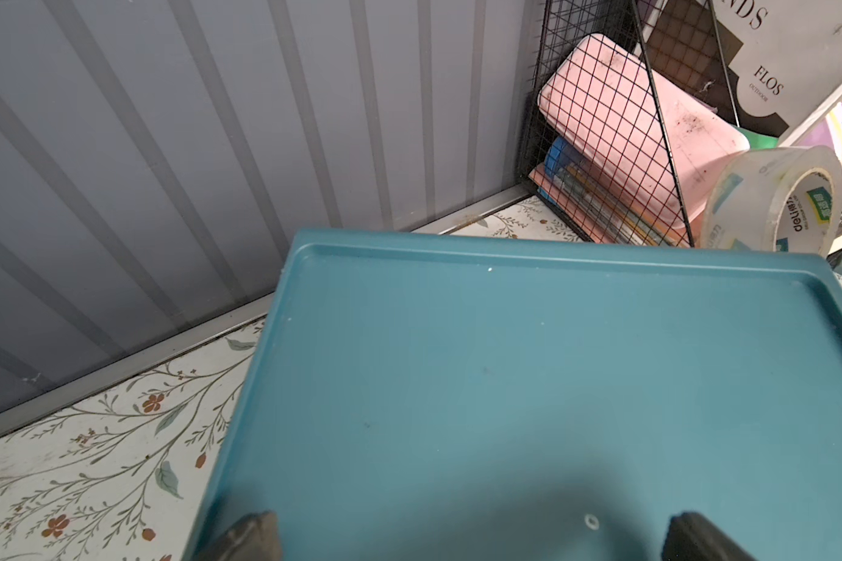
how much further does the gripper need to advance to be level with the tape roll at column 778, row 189 23.6 centimeters ahead.
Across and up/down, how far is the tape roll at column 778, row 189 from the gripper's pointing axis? It's 22.6 centimeters to the right and 2.1 centimeters up in the gripper's frame.
